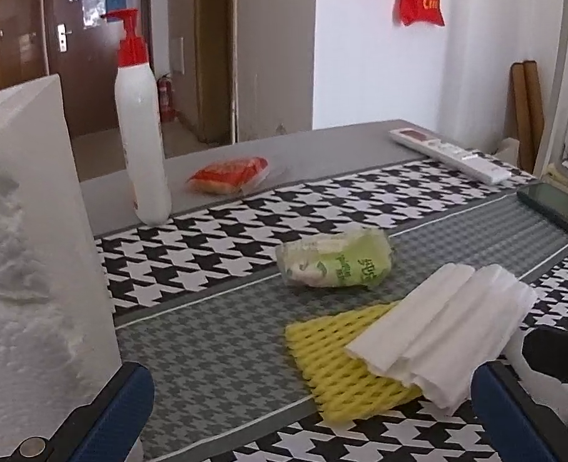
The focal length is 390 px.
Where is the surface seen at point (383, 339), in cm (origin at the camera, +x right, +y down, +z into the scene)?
(5.4, 5.9, 20.0)

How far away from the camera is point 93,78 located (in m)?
3.171

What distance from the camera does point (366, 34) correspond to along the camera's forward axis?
1371mm

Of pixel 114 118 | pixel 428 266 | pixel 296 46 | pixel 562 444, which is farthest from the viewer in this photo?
pixel 114 118

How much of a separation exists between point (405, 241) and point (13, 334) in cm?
30.0

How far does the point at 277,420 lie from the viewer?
183 mm

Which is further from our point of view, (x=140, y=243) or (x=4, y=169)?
(x=140, y=243)

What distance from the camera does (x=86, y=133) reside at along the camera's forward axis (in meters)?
3.371

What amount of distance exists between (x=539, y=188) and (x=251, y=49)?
169.2 centimetres

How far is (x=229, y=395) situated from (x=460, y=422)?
128mm

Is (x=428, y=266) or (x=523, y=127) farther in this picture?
(x=523, y=127)

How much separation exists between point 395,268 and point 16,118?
0.268m

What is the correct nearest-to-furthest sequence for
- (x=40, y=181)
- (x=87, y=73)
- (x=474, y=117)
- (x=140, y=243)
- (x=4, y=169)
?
(x=4, y=169), (x=40, y=181), (x=140, y=243), (x=474, y=117), (x=87, y=73)

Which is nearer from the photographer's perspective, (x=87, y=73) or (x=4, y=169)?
(x=4, y=169)

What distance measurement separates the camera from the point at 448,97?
5.691ft

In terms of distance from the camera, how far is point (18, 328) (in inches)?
3.60

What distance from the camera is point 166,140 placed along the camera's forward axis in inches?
118.24

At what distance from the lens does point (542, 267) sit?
0.286 metres

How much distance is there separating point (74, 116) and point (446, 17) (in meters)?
3.278

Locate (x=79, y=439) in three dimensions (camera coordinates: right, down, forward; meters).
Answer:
(-0.048, 0.046, 0.070)

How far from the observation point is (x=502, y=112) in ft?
6.522

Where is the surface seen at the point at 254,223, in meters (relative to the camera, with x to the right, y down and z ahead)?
(-0.027, -0.007, 0.354)

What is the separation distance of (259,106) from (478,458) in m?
1.879
